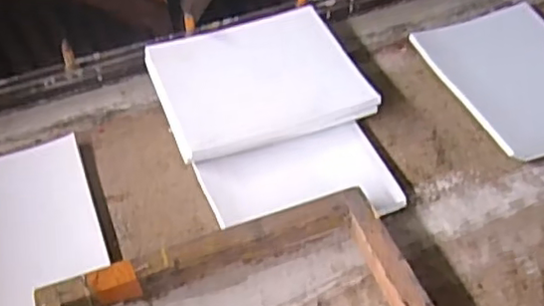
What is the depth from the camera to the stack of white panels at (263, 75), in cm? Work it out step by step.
Opposite edges: (163, 110), (353, 61)
True size across the view: about 28.1 cm
Size in pixels = sqrt((353 - 163)^2 + (110 - 61)^2) = 196 px
Focal length: about 620 px
Distance = focal length * true size / size in pixels = 620 * 28.1 / 196 = 88.9 cm
